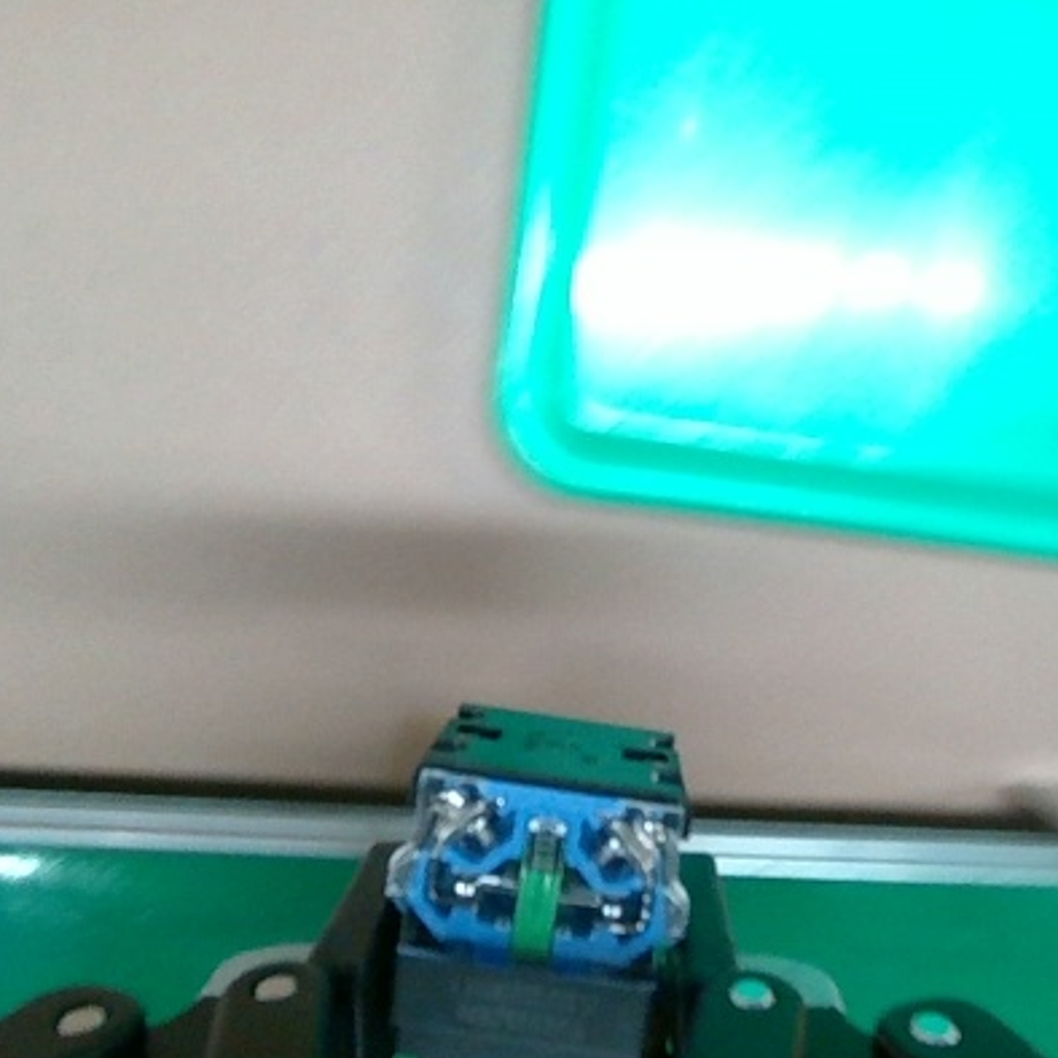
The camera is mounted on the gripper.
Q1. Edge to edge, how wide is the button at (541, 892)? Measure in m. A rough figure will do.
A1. 0.03 metres

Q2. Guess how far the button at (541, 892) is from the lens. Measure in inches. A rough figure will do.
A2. 5 inches

